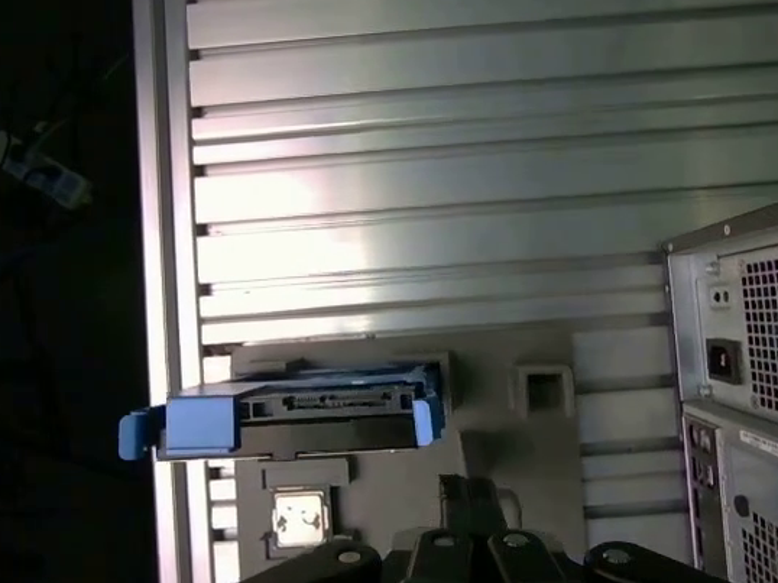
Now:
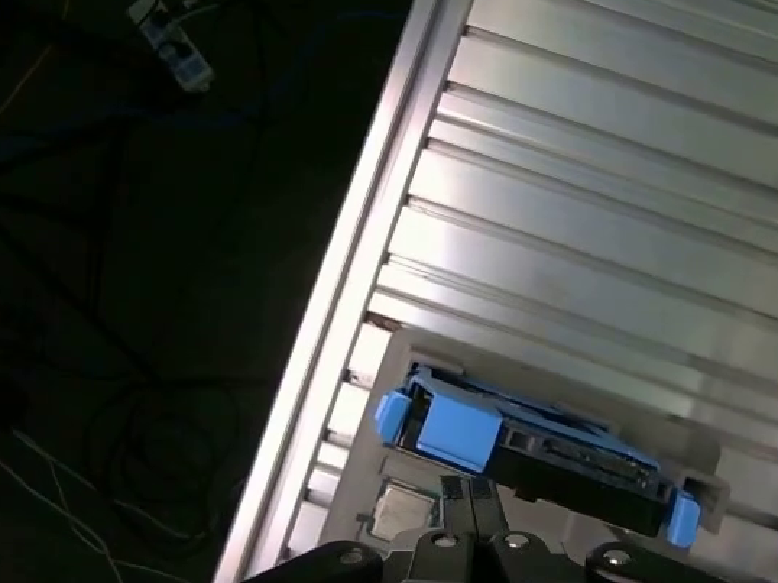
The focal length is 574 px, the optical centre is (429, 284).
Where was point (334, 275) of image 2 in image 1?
[161, 325]
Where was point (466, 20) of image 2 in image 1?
[188, 46]
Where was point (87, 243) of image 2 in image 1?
[37, 388]
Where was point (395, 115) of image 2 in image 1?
[159, 159]
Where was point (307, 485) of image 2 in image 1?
[211, 526]
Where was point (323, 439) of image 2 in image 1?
[210, 478]
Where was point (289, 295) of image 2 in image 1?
hidden
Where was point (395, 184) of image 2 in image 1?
[182, 220]
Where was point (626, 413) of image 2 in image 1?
[472, 339]
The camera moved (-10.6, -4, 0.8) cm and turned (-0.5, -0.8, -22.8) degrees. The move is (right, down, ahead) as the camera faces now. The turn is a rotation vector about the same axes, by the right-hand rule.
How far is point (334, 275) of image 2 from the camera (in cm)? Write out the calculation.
In image 1: (161, 325)
Lens distortion: small
Corrected for the turn = (161, 325) rotated by (0.5, 0.8, 22.8) degrees = (176, 215)
Parallax in x = 176 - 334 = -158 px
Pixels from centre = 176 - 429 = -253 px
Depth = (focal length × move right - pixels from centre × move ahead) / parallax = (574 × (-10.6) - (-253) × 0.8) / (-158) = (-6084.4 - (-202.4)) / (-158) = -5882 / (-158) = 37.2 cm
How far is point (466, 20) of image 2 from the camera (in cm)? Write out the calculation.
In image 1: (188, 46)
Lens distortion: small
Corrected for the turn = (188, 46) rotated by (0.5, 0.8, 22.8) degrees = (308, -32)
Parallax in x = 308 - 466 = -158 px
Pixels from centre = 308 - 429 = -121 px
Depth = (focal length × move right - pixels from centre × move ahead) / parallax = (574 × (-10.6) - (-121) × 0.8) / (-158) = (-6084.4 - (-96.8)) / (-158) = -5987.6 / (-158) = 37.9 cm
